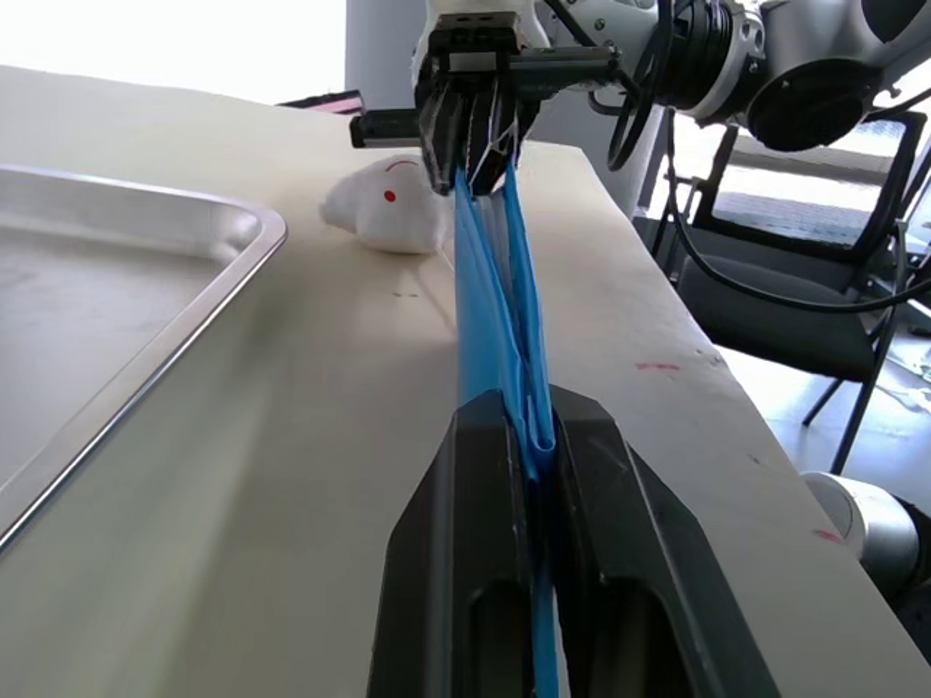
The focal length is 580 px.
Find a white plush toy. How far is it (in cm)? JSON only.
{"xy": [386, 202], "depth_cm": 30.3}
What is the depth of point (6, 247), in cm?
27.9
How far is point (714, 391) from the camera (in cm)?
24.7
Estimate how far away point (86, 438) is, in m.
0.142
